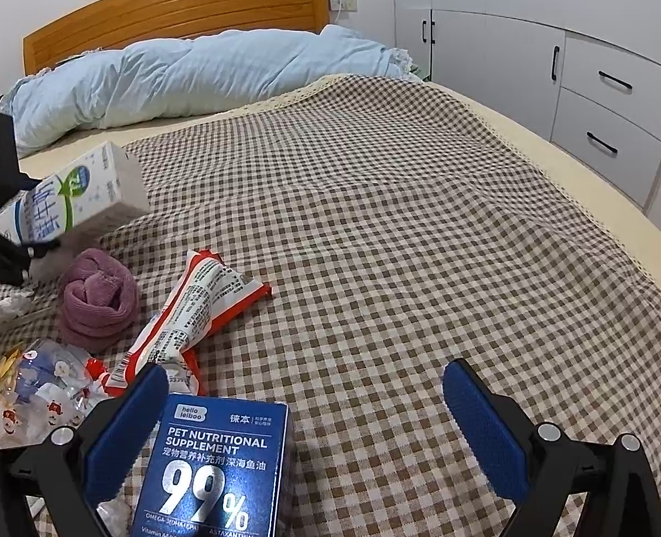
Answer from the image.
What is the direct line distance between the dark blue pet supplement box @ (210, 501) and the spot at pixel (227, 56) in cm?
About 84.2 centimeters.
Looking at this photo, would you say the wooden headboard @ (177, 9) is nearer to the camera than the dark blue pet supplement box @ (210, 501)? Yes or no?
No.
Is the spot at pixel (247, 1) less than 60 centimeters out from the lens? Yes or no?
No.
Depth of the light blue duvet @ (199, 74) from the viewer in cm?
About 65.2 centimeters.
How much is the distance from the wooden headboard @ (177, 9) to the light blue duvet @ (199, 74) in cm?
About 115.4 centimeters.
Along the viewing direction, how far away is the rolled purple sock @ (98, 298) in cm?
About 22.4 centimeters.
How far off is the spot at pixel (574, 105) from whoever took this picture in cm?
About 76.4 centimeters.
